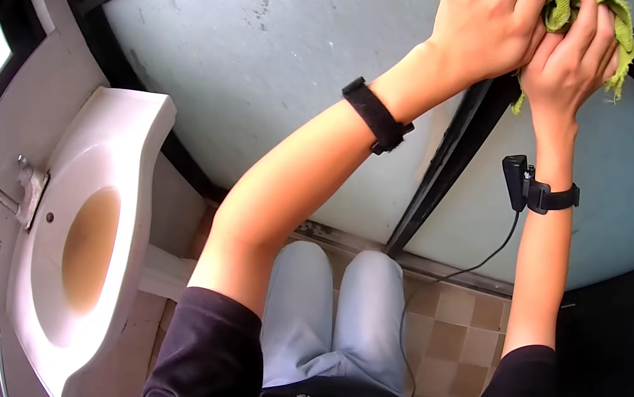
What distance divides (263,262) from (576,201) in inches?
13.07

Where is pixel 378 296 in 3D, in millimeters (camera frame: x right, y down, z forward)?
(139, 227, 573)

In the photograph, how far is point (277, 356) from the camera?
48.5 cm

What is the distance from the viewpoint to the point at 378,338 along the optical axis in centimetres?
52.2

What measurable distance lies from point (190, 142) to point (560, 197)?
0.864 m

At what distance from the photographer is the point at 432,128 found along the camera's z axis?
36.0cm

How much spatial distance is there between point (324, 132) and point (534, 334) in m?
0.321

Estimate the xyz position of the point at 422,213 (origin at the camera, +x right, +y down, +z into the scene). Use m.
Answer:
(0.214, 0.030, 0.507)

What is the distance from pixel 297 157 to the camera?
226 millimetres

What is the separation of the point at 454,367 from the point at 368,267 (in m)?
0.618

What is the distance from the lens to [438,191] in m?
0.414

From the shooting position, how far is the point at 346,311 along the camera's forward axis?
1.963 ft

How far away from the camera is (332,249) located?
3.079 feet

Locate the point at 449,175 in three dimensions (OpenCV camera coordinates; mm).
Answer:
(200, -37, 366)

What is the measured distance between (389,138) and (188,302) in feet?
0.732

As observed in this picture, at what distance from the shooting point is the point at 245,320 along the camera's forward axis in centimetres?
20.4

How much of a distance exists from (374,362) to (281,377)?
8.14 inches

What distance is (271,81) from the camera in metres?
0.403
